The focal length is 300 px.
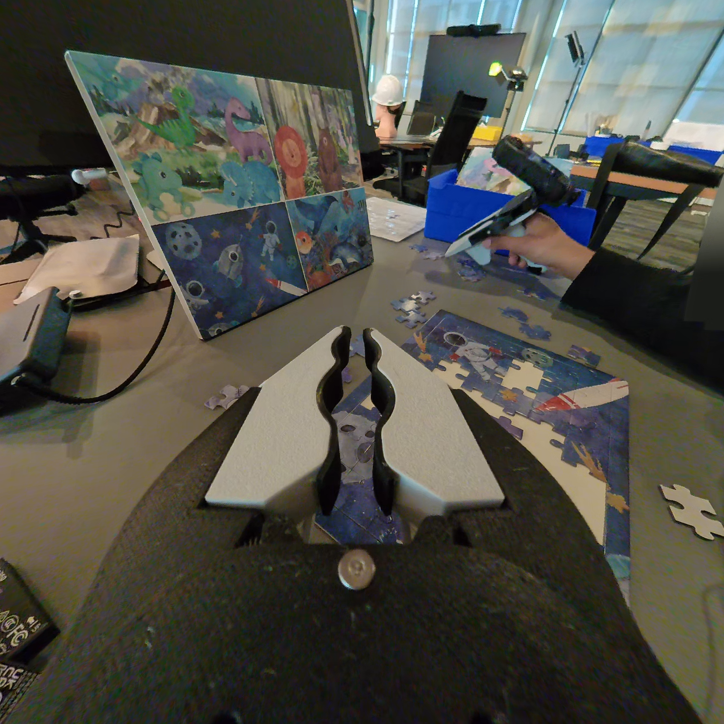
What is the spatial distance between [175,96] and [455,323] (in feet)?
1.138

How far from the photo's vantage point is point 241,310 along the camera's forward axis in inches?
13.12

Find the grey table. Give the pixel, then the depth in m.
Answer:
(137,450), 0.214 m

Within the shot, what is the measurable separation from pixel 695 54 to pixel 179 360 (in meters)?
7.638

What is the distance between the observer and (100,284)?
35.1 cm

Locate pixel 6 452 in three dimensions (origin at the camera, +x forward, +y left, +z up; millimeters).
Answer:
(205, 240, -61)

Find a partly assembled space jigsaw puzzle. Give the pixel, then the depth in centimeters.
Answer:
[548, 396], 29.2 centimeters

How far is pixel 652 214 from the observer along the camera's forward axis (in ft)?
12.873

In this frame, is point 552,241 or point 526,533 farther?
point 552,241

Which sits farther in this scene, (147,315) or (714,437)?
(147,315)

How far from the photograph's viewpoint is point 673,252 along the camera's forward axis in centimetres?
297.0

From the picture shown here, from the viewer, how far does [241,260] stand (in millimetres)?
323

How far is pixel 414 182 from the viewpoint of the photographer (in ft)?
7.402

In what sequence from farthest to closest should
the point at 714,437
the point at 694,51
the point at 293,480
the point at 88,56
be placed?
the point at 694,51
the point at 714,437
the point at 88,56
the point at 293,480

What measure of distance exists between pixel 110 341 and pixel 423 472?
35.1cm

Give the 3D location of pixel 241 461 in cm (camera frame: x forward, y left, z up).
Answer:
(7.2, 2.9, -2.4)

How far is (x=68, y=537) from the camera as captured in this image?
17.1 cm

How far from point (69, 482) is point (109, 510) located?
3.9cm

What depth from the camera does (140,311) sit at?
34.4 cm

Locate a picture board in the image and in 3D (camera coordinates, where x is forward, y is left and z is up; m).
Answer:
(219, 176), at (0.291, 0.137, 0.178)
